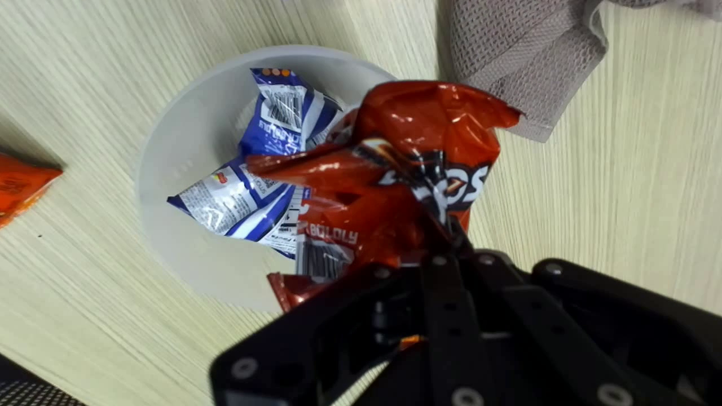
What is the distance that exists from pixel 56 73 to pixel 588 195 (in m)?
0.47

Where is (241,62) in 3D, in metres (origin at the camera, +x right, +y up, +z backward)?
(-0.064, 0.071, -0.215)

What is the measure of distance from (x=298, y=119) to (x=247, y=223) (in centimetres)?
7.9

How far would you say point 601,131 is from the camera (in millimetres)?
385

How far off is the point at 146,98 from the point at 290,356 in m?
0.27

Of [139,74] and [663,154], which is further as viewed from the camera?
[663,154]

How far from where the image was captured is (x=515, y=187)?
405 mm

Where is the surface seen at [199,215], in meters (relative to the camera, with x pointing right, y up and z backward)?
(-0.113, -0.012, -0.283)

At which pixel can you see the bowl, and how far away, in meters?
(186, 248), 0.286 meters

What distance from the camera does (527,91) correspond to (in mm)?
343

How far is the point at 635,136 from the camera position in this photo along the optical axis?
395 millimetres

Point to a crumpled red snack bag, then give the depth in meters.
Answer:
(428, 119), 0.146 meters

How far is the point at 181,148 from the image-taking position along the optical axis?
268 millimetres

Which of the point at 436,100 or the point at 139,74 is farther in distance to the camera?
the point at 139,74

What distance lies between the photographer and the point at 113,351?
0.43 m

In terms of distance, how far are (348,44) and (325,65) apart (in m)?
0.06

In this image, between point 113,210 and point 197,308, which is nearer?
point 113,210

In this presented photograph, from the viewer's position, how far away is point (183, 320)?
0.42 metres

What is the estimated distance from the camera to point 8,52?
0.869 feet
